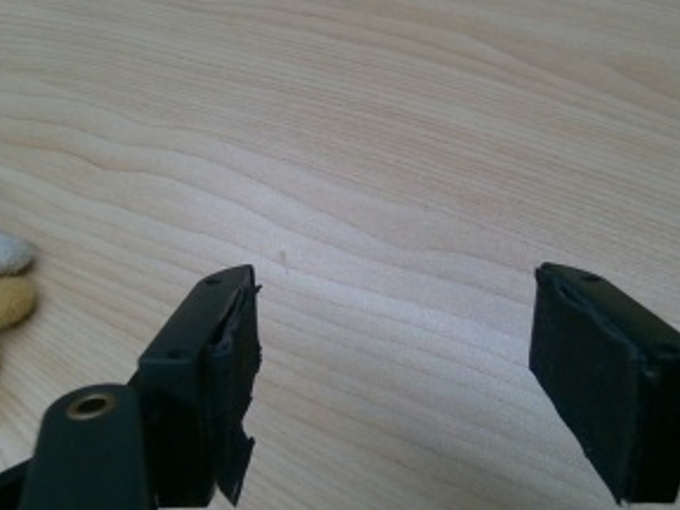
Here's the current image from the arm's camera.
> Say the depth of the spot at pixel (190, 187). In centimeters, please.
About 20.7 cm
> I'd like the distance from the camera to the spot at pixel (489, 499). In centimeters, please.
About 13.5 cm
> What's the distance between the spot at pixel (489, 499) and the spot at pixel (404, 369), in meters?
About 0.042 m
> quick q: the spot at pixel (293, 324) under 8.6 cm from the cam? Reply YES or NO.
NO
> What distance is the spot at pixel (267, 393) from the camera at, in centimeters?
About 15.9 cm
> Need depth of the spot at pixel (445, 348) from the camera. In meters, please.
About 0.158 m
